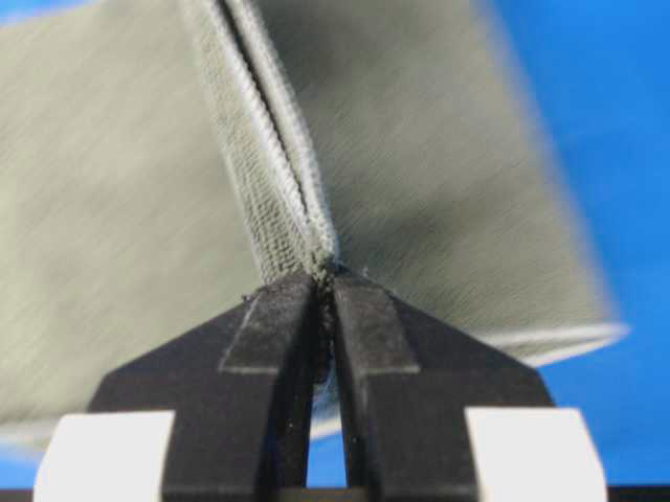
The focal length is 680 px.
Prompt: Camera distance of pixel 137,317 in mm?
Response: Looking through the camera, pixel 137,317 is about 253 mm away.

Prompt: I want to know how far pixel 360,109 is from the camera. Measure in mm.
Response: The depth of pixel 360,109 is 267 mm.

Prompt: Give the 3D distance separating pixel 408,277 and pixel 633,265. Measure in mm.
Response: distance from pixel 408,277 to pixel 633,265 is roughly 94 mm

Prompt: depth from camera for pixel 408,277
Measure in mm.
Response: The estimated depth of pixel 408,277 from the camera is 255 mm.

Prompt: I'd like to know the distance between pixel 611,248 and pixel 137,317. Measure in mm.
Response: The 3D distance between pixel 611,248 and pixel 137,317 comes to 188 mm.

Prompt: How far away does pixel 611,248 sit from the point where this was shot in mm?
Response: Pixel 611,248 lies at roughly 275 mm from the camera.

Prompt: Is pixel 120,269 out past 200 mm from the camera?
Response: Yes

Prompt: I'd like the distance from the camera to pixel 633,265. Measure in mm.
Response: From the lens, pixel 633,265 is about 273 mm away.

